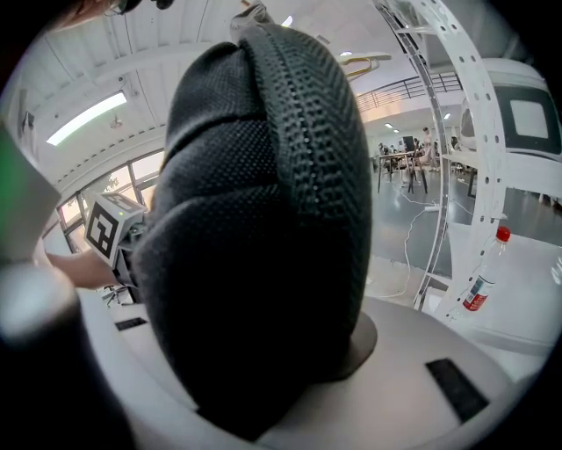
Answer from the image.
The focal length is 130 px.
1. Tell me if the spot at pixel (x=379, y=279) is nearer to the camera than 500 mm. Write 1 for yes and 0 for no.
0
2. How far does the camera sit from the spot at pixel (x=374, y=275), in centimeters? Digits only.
97.6
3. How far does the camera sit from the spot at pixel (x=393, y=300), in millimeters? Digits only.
755
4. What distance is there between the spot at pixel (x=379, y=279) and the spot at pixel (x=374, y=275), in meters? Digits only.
0.059
